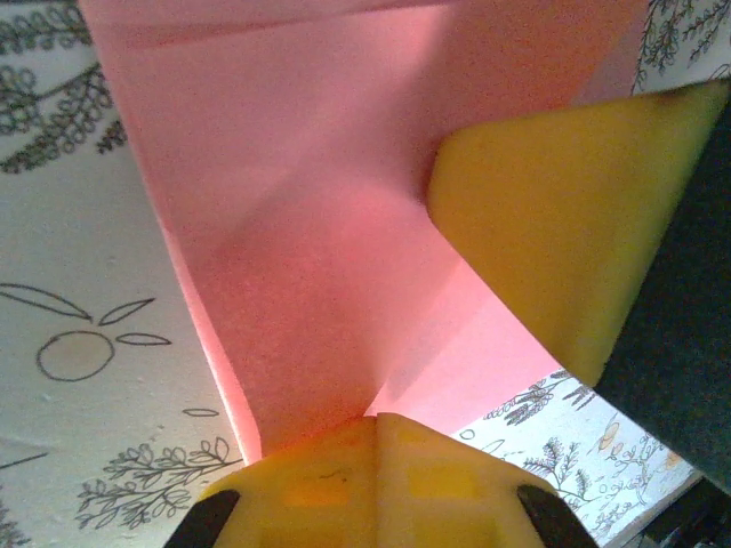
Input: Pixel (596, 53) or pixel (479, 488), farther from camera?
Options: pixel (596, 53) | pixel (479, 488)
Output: pixel (596, 53)
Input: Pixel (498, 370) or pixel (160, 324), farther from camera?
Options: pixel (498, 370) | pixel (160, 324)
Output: pixel (498, 370)
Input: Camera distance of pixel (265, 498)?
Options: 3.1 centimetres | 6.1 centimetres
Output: 6.1 centimetres
